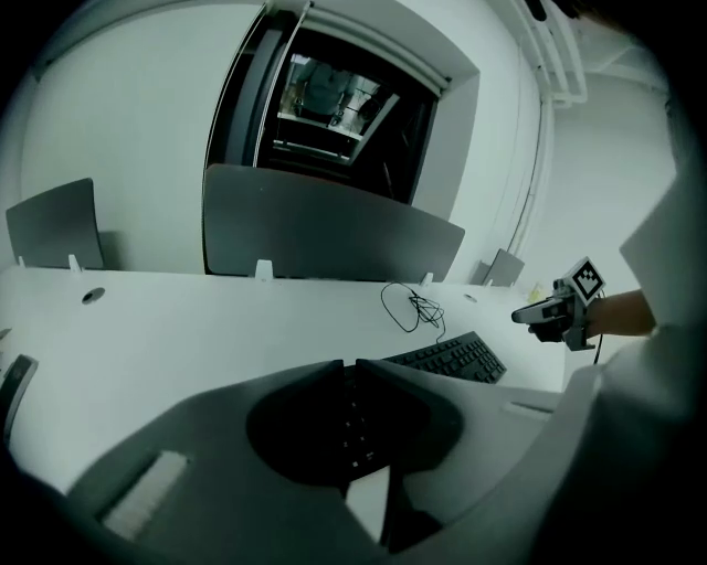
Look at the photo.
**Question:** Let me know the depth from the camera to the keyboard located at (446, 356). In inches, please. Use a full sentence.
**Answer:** Looking through the camera, the keyboard located at (446, 356) is about 10in away.

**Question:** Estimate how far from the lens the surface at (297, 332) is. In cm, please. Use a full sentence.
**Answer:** The z-distance from the camera to the surface at (297, 332) is 28cm.

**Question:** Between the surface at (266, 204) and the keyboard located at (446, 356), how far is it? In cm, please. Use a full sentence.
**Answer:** The surface at (266, 204) lies at a distance from the keyboard located at (446, 356) of about 46cm.

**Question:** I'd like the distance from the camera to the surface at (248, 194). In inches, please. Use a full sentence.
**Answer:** The range from the camera to the surface at (248, 194) is 11in.

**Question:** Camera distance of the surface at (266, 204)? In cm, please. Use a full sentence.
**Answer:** The camera sees the surface at (266, 204) at a depth of 31cm.

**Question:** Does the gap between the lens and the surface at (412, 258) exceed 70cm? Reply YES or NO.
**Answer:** NO

